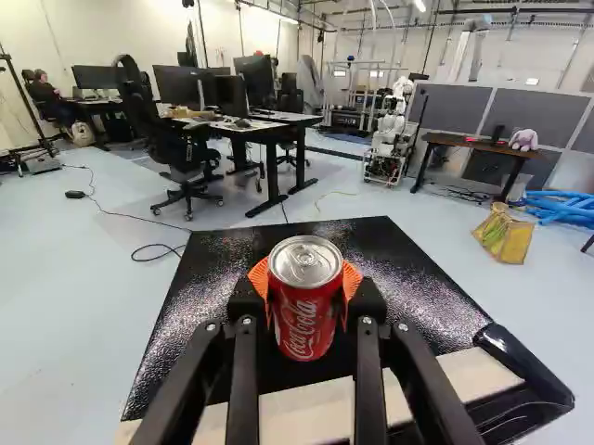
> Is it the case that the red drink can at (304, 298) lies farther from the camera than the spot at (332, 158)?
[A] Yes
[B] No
[B]
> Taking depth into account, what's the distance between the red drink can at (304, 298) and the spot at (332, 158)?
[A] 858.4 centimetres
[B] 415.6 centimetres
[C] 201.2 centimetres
[B]
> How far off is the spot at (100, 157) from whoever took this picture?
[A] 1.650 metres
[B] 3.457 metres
[B]
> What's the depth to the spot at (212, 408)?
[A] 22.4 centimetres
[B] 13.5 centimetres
[A]
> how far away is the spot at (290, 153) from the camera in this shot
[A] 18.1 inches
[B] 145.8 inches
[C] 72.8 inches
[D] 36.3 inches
[B]
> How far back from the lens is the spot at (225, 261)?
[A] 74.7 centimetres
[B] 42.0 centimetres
[B]
